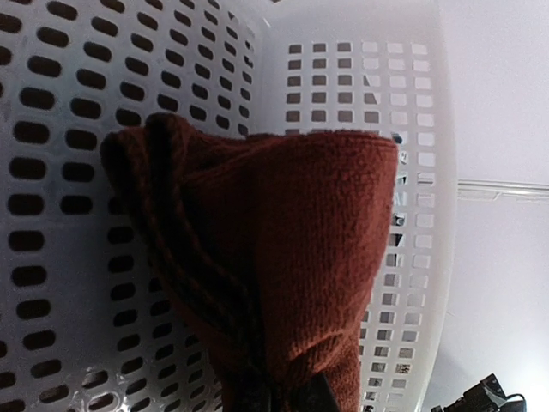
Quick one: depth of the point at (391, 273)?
0.143 metres

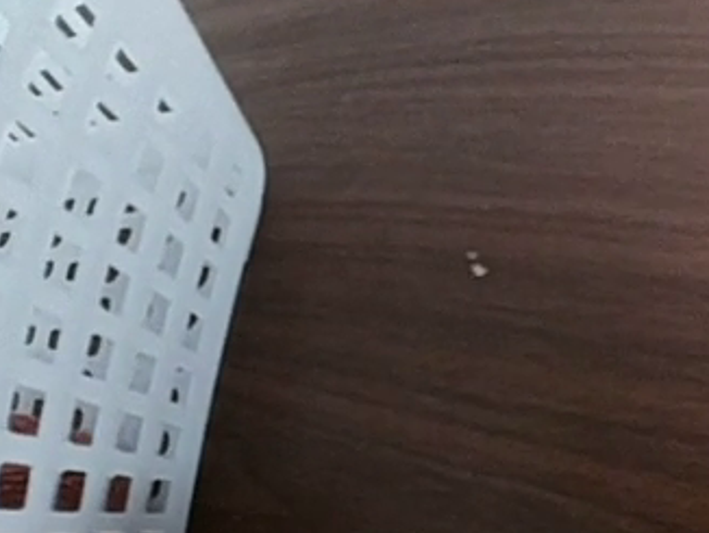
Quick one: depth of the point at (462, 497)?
0.122 metres

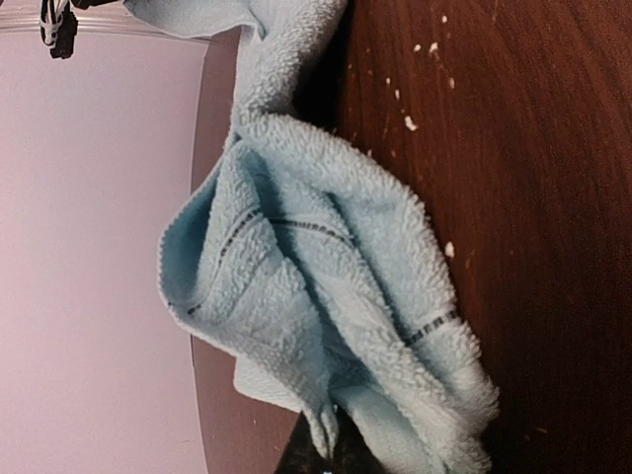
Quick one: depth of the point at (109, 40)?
0.527 metres

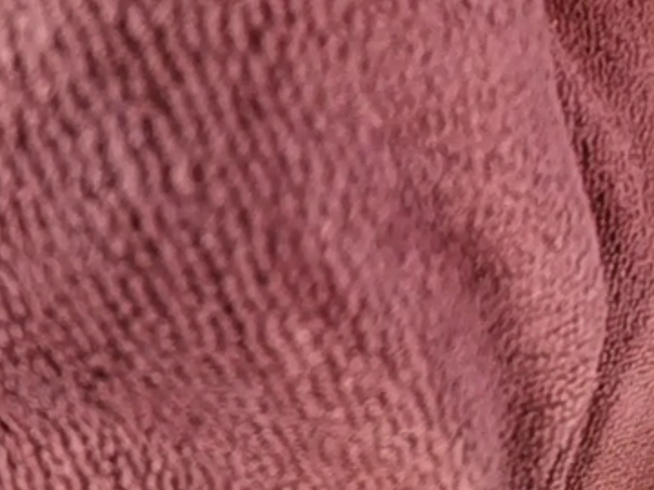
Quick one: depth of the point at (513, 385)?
0.063 metres

